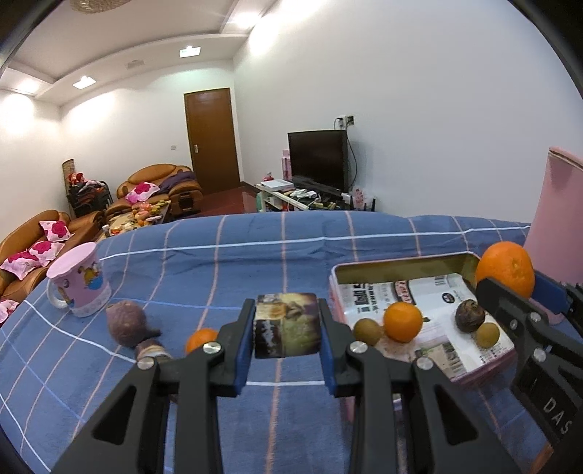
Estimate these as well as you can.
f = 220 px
direction to move the printed block at column 286, row 325 to reach the tin tray at column 400, row 263, left or right: right
toward the tin tray at column 400, row 263, the camera-relative depth direction for the printed block at column 286, row 325: farther
